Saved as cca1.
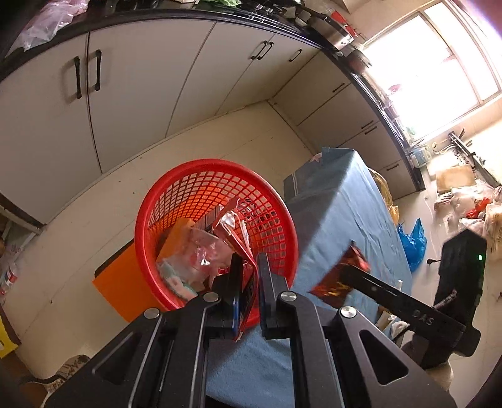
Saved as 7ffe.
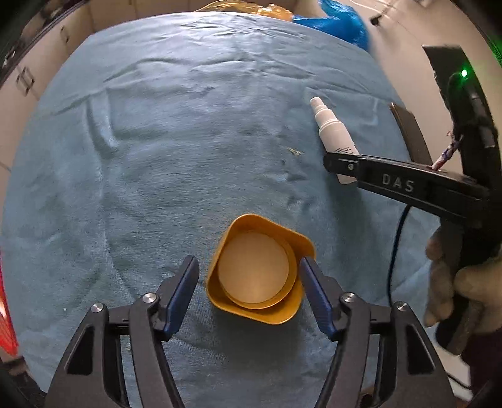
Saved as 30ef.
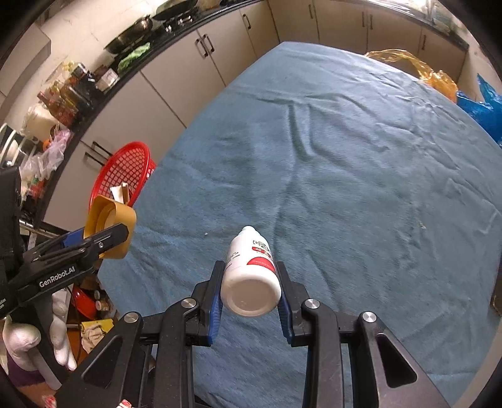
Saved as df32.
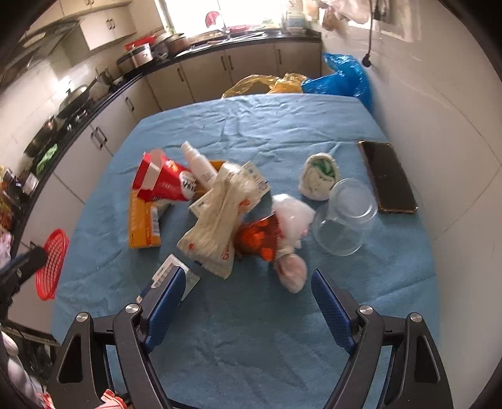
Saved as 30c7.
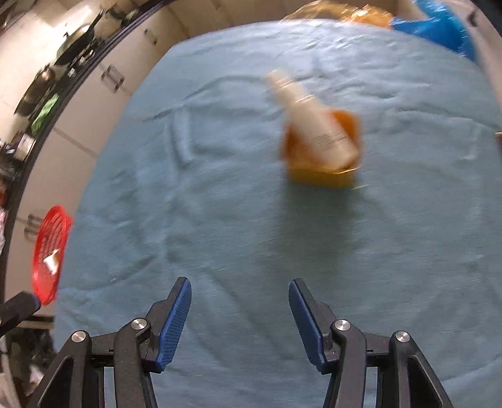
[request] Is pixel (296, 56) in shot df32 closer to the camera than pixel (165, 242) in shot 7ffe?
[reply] No.
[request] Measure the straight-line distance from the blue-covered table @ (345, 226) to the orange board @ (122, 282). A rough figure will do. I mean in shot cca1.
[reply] 44 cm.
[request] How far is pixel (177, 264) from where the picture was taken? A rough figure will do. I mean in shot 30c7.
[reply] 19 cm.
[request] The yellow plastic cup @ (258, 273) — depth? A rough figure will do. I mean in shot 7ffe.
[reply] 12 cm.
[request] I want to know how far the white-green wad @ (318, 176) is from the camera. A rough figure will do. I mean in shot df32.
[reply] 24 cm.
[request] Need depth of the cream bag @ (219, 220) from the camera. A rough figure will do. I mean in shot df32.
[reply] 22 cm.
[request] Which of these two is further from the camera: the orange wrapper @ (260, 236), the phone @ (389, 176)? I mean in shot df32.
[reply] The phone.
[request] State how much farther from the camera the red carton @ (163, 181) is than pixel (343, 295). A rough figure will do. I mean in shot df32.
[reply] 16 cm.
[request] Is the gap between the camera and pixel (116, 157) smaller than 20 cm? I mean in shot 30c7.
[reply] No.
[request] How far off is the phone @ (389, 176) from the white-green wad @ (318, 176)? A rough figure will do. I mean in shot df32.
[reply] 15 cm.
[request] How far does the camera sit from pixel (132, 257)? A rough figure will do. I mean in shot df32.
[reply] 27 cm.
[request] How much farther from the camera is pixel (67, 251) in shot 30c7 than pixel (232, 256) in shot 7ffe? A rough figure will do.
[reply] 13 cm.
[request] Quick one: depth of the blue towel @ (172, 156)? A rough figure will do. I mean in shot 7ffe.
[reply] 16 cm.
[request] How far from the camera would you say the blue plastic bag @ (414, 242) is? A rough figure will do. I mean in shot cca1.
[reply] 82 cm.
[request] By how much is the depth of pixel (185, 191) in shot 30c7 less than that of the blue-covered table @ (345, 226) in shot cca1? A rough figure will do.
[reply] 15 cm.
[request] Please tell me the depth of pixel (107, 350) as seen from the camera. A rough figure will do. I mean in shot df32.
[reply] 18 cm.
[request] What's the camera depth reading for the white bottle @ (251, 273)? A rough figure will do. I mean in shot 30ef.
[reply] 8 cm.
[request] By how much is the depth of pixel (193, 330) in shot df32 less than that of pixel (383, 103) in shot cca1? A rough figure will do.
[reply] 111 cm.
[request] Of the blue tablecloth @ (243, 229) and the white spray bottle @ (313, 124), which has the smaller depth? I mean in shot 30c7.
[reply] The white spray bottle.
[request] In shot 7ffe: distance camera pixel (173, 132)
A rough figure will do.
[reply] 16 cm.
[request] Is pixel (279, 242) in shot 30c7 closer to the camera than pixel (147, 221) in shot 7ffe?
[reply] No.
